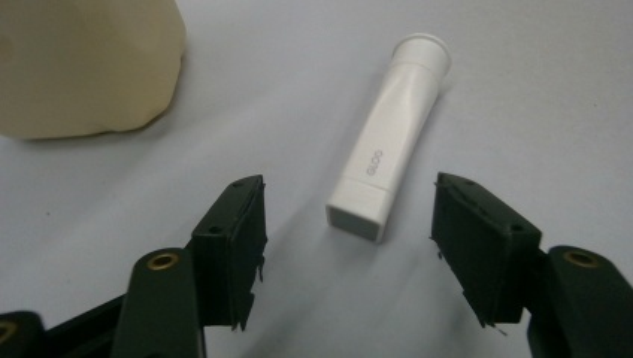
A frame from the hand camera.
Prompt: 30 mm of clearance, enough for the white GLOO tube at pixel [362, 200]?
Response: Yes.

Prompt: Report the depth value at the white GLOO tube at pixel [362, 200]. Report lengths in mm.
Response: About 106 mm.

